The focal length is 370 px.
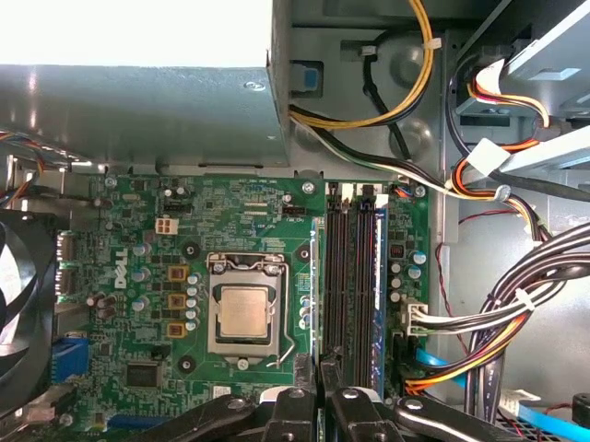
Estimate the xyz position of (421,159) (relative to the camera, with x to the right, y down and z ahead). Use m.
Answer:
(0.089, -0.046, 0.252)

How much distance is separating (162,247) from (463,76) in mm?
216

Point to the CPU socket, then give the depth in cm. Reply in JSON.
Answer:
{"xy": [245, 313], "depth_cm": 23.5}

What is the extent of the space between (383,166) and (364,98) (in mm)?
54

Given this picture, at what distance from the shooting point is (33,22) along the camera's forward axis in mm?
102

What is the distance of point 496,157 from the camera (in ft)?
0.54

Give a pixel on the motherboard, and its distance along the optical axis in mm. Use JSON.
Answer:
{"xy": [138, 238], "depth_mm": 244}

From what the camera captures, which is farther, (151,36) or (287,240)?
(287,240)

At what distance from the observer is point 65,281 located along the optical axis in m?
0.24

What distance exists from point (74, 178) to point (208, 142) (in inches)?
4.04

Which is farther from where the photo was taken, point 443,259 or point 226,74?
point 443,259

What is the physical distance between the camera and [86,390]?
241mm

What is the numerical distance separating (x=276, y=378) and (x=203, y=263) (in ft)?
0.29

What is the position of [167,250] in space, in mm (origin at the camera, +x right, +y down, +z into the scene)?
(-84, 17, 243)

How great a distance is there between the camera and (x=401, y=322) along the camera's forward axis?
22.4 cm

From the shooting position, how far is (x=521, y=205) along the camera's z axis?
0.680ft

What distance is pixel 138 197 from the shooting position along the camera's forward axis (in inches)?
9.61

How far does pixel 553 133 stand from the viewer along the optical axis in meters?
0.16
